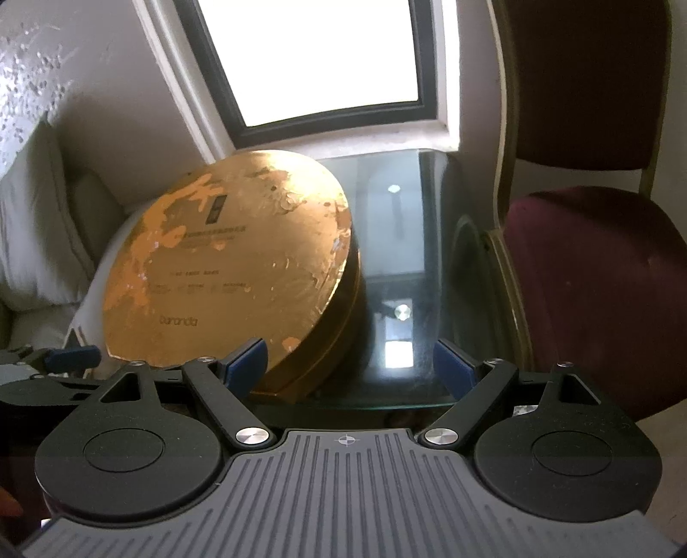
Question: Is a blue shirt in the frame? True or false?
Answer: False

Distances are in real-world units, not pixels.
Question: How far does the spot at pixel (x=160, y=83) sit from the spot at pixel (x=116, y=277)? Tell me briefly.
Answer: Around 14.6 inches, point to point.

